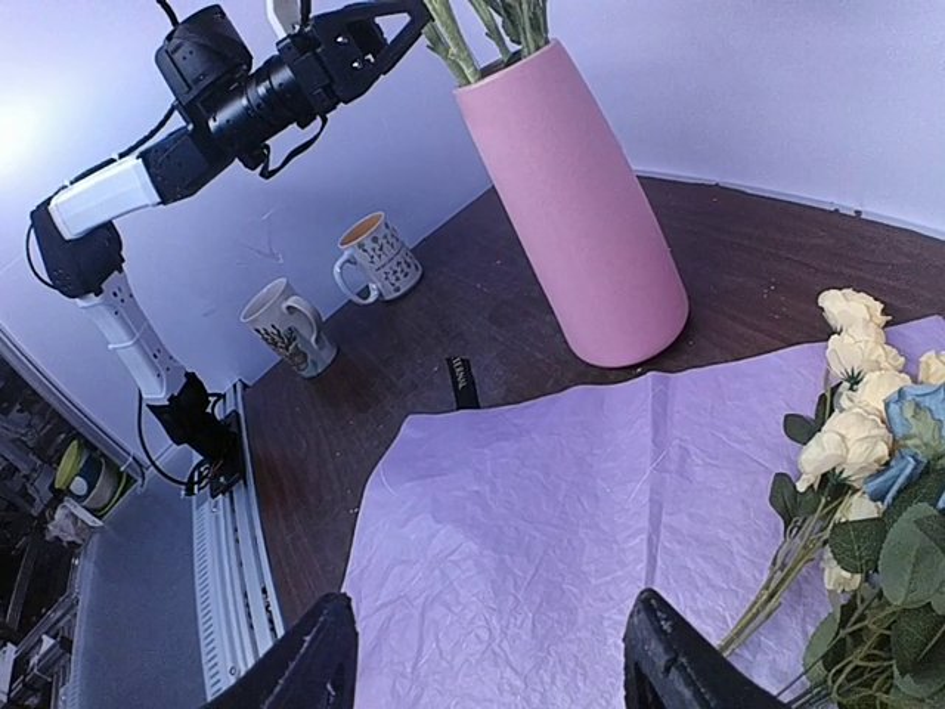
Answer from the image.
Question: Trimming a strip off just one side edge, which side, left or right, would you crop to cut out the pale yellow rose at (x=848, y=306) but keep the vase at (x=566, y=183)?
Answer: Right.

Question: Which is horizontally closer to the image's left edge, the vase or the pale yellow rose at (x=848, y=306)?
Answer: The vase.

